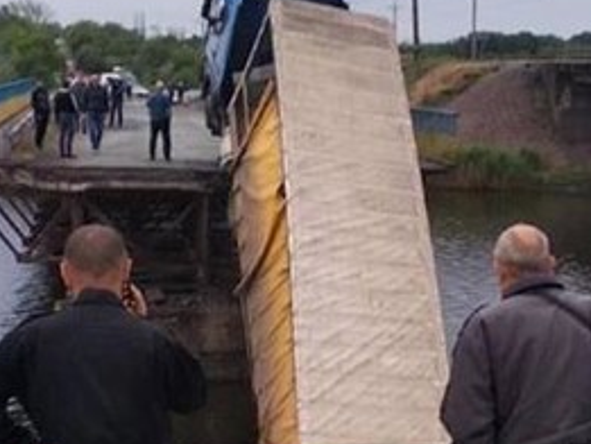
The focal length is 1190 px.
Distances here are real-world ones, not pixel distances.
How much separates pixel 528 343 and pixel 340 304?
8.80 meters

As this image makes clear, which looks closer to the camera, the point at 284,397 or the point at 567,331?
the point at 567,331

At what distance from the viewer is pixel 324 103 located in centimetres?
1500

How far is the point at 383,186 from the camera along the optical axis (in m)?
14.3

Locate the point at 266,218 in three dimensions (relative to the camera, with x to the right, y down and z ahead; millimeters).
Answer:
(-363, -44, 14780)

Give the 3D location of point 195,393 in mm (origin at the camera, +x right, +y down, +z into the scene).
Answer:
(-321, 551, 3876)

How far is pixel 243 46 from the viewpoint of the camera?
22035 millimetres

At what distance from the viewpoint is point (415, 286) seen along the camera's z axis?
13.2 metres

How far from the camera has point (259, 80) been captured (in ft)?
62.1

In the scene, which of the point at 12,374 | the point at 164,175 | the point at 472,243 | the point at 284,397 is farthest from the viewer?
the point at 472,243

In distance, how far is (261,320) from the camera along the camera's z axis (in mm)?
14406

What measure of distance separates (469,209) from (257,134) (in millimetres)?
33831

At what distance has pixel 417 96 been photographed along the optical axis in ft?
223

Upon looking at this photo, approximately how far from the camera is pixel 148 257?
2362 centimetres

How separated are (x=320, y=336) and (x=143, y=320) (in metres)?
8.69

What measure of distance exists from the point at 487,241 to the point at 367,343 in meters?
28.0

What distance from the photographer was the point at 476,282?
104 ft

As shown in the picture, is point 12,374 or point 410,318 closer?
point 12,374

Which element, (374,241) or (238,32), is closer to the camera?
(374,241)

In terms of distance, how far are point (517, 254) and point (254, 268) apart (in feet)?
35.4

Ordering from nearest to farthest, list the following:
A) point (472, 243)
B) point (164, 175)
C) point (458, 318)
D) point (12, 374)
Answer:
point (12, 374)
point (164, 175)
point (458, 318)
point (472, 243)

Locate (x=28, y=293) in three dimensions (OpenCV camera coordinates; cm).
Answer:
(-640, 170, 2884)

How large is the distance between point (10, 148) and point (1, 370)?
22.4 meters
